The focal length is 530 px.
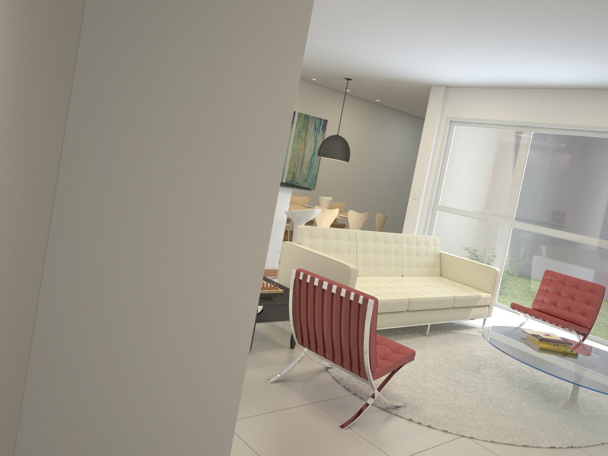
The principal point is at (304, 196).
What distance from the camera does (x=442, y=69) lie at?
741 cm

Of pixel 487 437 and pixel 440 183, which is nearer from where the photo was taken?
pixel 487 437

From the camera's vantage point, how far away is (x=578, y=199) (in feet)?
22.9

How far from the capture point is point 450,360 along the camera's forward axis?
480cm

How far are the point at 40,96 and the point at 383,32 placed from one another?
4.99 m

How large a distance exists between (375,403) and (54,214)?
275cm

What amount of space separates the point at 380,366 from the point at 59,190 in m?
2.49

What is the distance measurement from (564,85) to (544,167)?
112 centimetres

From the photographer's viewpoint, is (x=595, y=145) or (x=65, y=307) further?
(x=595, y=145)

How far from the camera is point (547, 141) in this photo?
7351 mm

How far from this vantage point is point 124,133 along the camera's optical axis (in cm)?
163

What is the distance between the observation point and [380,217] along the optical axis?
9579mm

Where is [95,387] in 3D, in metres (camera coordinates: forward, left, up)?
(1.71, 0.68, -0.62)

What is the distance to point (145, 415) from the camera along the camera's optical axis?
6.05 ft

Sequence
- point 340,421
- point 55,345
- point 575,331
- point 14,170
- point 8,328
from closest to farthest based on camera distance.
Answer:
point 55,345
point 8,328
point 14,170
point 340,421
point 575,331

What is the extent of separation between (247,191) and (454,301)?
4238 millimetres

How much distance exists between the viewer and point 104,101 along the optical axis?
5.17 ft

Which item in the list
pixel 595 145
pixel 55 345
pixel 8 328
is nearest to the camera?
pixel 55 345

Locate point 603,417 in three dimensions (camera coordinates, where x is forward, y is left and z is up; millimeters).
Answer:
(4130, -2354, -1730)

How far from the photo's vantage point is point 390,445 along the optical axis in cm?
310

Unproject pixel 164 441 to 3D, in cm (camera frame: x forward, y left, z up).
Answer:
(191, 51, -89)

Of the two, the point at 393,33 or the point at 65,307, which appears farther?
the point at 393,33

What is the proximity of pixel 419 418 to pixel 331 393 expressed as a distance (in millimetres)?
611
